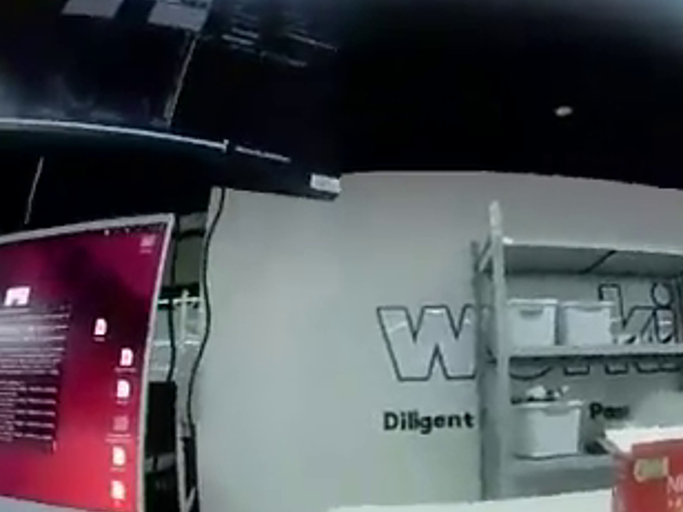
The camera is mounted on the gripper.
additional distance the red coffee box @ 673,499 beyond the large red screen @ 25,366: 0.12 m
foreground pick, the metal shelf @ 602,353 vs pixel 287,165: Pixel 287,165
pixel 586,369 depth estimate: 2.54 m
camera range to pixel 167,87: 0.38 m
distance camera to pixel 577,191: 2.96 m
